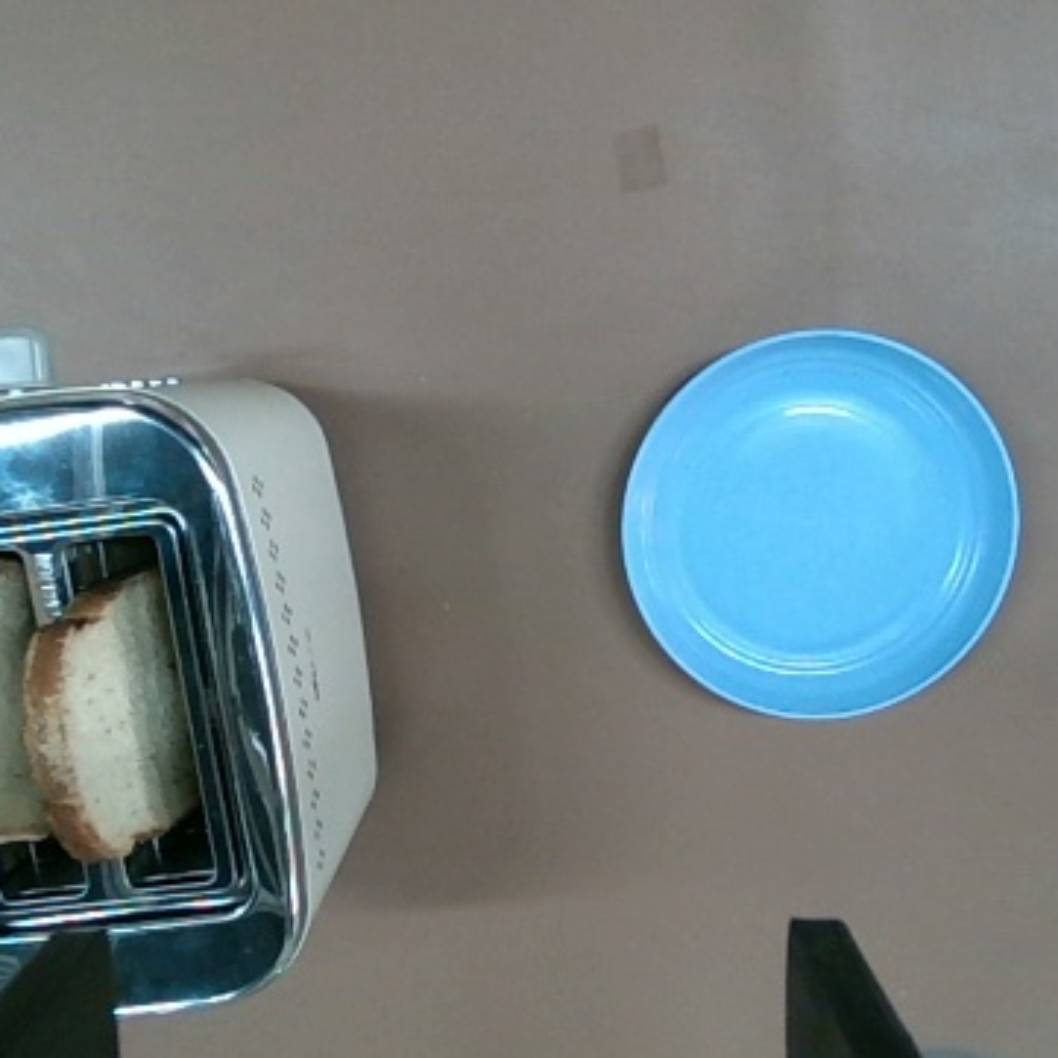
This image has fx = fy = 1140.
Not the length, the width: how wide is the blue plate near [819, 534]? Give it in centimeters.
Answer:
19.8 cm
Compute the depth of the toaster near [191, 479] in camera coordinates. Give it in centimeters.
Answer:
41.9 cm
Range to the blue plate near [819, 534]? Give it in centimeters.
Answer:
58.6 cm
